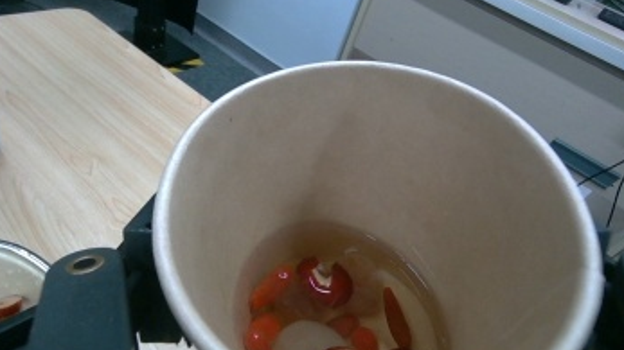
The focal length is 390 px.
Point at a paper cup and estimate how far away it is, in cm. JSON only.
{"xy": [380, 212], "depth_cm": 13.5}
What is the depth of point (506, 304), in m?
0.084
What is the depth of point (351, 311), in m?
0.122
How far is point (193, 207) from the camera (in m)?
0.082
